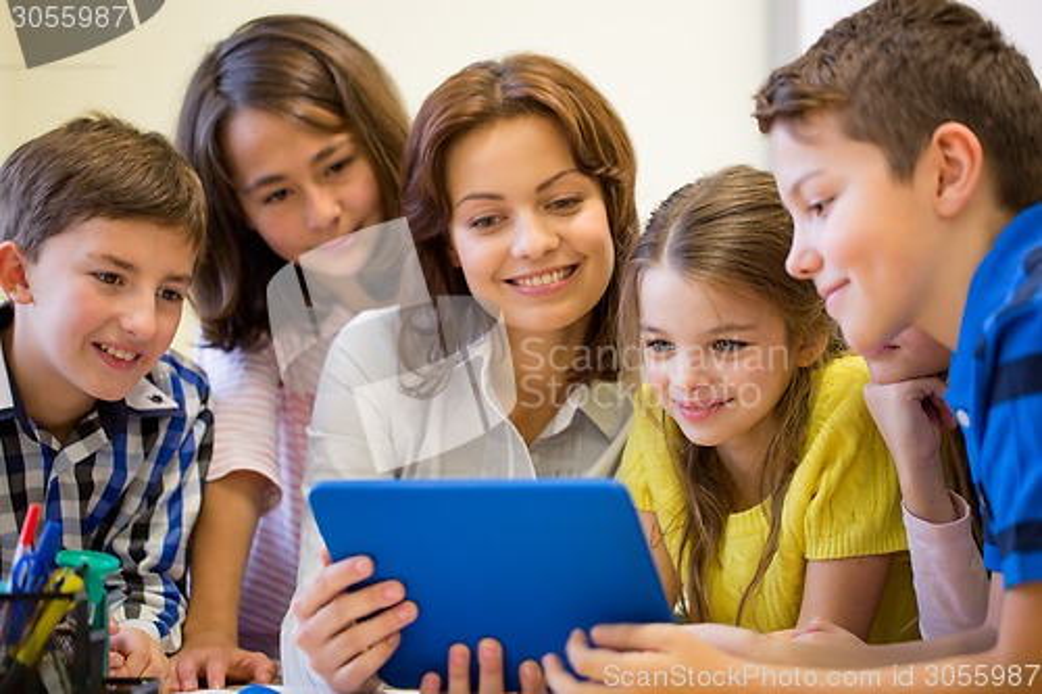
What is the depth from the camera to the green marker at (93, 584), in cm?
92.8
